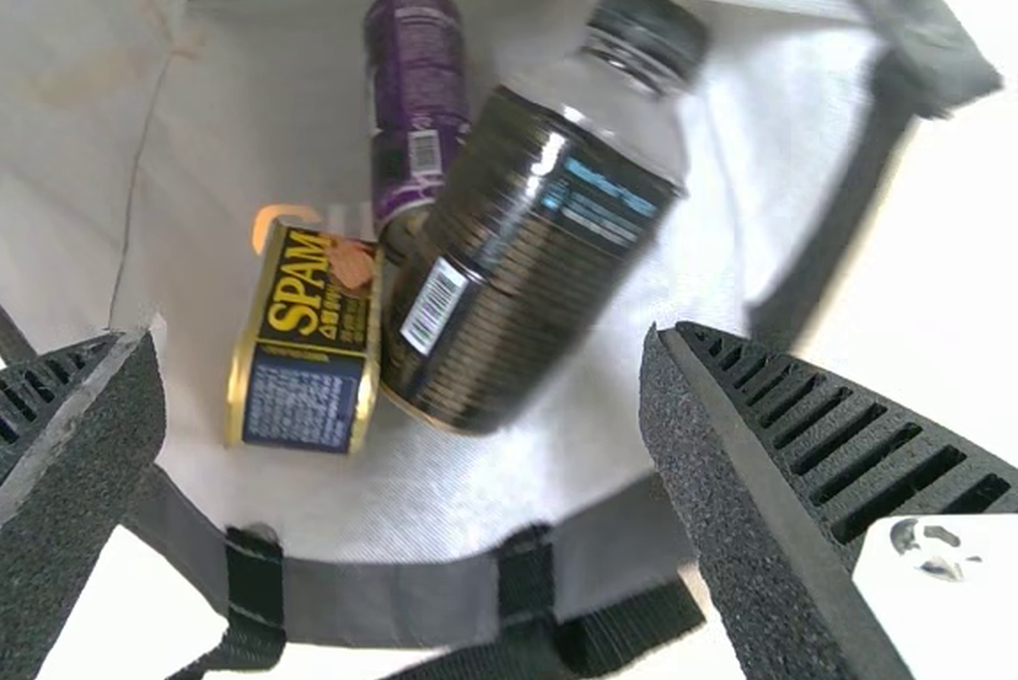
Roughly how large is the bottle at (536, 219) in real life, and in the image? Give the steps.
True span: about 15.8 cm
Endpoints: (414, 411), (675, 4)
Span in pixels = sqrt((675 - 414)^2 + (411 - 4)^2) = 483 px
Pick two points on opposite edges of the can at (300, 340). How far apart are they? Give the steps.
True span: about 4.9 cm
Endpoints: (244, 331), (378, 353)
Span in pixels = sqrt((378 - 244)^2 + (353 - 331)^2) = 136 px
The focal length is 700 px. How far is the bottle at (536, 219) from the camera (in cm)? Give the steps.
Depth = focal length * true span / span in pixels = 700 * 15.8 / 483 = 22.9 cm
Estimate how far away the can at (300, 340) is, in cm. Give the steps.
Depth = focal length * true span / span in pixels = 700 * 4.9 / 136 = 25.2 cm
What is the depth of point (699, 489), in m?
0.091
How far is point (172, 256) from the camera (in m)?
0.352
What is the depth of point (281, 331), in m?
0.253
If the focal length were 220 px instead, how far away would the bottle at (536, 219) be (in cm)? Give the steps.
Depth = focal length * true span / span in pixels = 220 * 15.8 / 483 = 7.2 cm
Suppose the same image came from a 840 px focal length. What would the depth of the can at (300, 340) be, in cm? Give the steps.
Depth = focal length * true span / span in pixels = 840 * 4.9 / 136 = 30.3 cm
